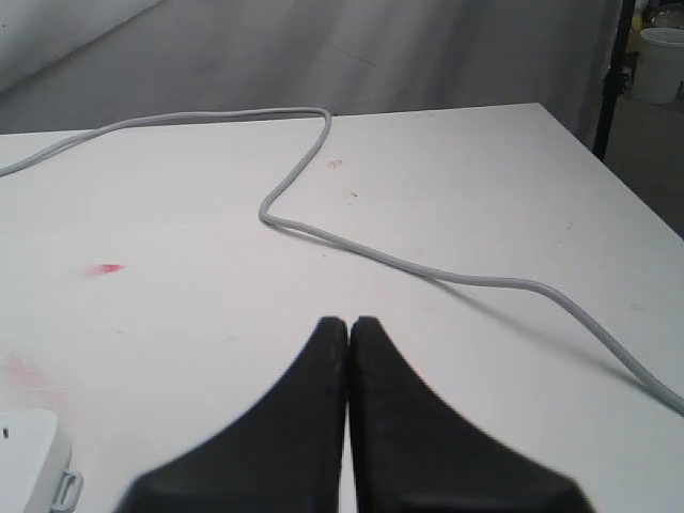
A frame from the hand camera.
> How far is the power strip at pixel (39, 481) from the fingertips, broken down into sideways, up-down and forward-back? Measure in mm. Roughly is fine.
145 mm to the left / 126 mm down / 97 mm forward
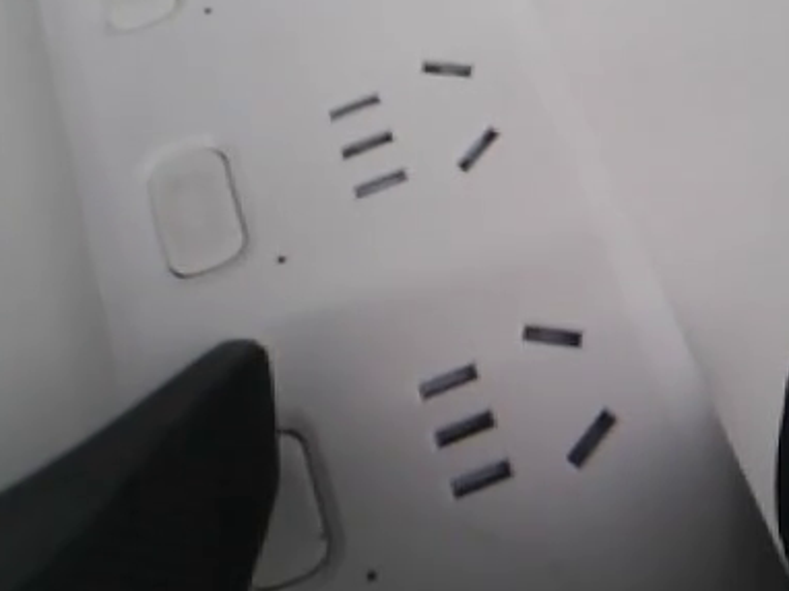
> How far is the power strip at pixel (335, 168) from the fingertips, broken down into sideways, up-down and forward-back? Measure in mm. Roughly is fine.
25 mm to the left / 28 mm up / 28 mm forward
